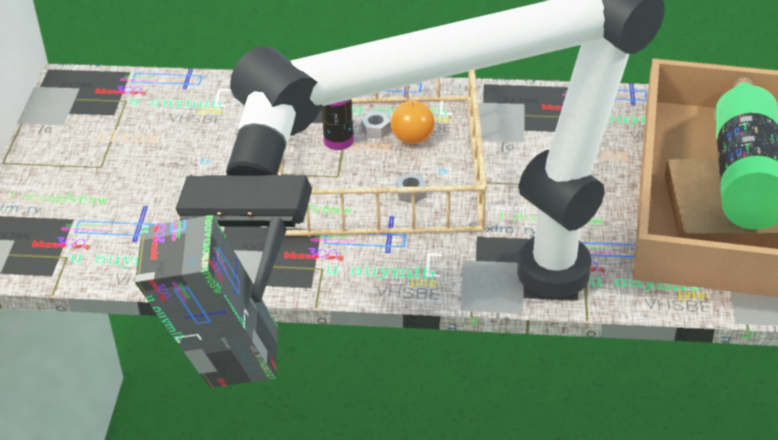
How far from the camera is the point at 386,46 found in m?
1.437

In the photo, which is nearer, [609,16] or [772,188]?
[609,16]

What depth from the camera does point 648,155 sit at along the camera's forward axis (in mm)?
1776

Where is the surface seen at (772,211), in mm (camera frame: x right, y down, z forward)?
(496, -11, 1669)

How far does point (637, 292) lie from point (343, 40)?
77.08 inches

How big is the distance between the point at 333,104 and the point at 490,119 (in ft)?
0.842

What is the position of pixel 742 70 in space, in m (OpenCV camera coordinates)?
(0.525, -0.223, 1.918)

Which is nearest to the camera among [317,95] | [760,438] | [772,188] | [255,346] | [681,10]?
[255,346]

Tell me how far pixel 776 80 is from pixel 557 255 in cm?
51.1

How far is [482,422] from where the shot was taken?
8.310 feet

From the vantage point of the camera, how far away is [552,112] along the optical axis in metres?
1.972

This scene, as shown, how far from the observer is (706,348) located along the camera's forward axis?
2663mm

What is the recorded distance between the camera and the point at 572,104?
1531mm

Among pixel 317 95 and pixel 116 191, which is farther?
pixel 116 191

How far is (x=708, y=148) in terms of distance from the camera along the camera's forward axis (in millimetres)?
1898

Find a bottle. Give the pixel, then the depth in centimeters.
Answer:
(748, 155), 167.9 centimeters

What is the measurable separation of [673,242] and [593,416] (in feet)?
3.150

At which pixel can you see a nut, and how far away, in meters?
[375, 125], 1.924 meters

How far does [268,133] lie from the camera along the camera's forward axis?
138.0 centimetres
